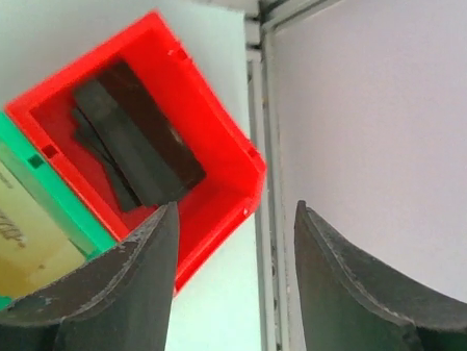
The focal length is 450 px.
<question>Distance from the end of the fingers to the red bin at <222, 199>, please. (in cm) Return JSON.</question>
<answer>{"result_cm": 23.0}</answer>
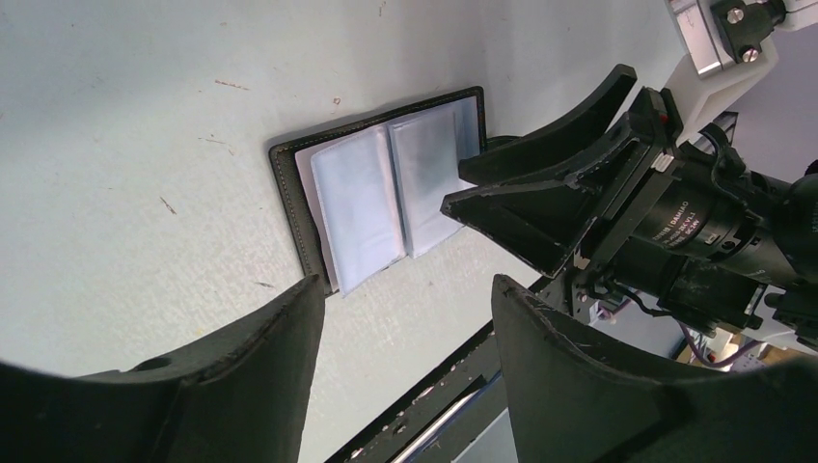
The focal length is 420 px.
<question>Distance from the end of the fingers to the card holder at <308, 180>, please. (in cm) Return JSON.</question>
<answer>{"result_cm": 11.8}</answer>
